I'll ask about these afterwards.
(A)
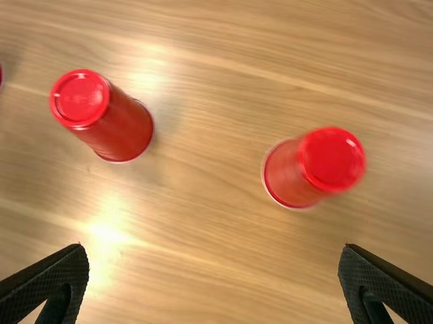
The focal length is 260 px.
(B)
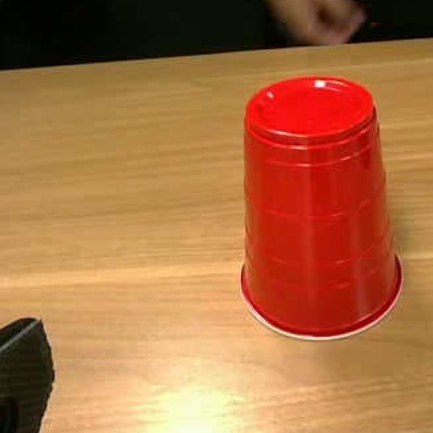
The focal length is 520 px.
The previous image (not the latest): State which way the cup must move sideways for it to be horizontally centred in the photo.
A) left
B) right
B) right
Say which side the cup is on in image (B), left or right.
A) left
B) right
B) right
